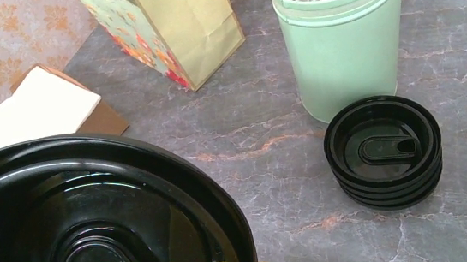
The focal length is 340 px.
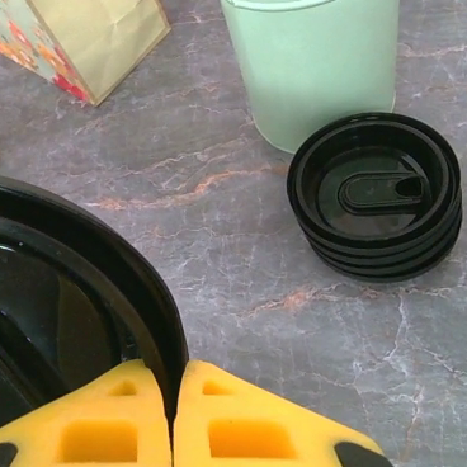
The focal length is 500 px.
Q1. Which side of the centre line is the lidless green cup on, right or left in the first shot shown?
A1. right

